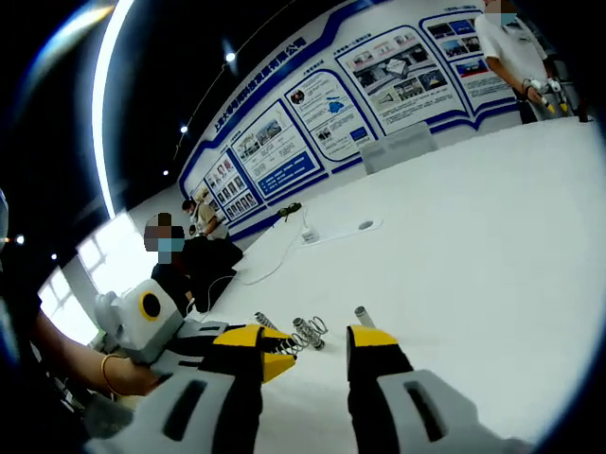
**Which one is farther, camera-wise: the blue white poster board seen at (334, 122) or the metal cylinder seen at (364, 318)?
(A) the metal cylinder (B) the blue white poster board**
(B) the blue white poster board

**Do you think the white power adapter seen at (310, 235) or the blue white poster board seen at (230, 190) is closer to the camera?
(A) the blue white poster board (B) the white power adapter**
(B) the white power adapter

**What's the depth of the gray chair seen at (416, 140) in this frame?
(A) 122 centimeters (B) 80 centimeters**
(B) 80 centimeters

